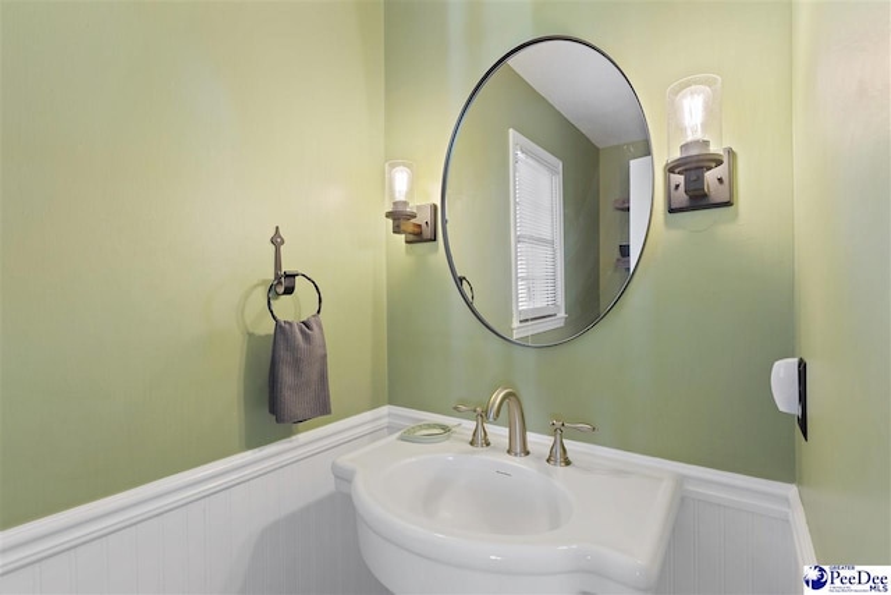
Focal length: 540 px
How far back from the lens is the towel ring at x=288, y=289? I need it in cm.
It's roughly 134.1 centimeters from the lens.
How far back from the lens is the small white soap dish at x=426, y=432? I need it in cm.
It's roughly 142.1 centimeters from the lens.
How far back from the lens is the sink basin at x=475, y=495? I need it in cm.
It's roughly 128.4 centimeters from the lens.
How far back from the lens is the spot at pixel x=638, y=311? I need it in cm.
It's roughly 123.8 centimeters from the lens.
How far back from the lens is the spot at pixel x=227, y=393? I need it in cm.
It's roughly 126.0 centimeters from the lens.
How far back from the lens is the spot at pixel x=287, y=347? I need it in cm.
It's roughly 128.4 centimeters from the lens.
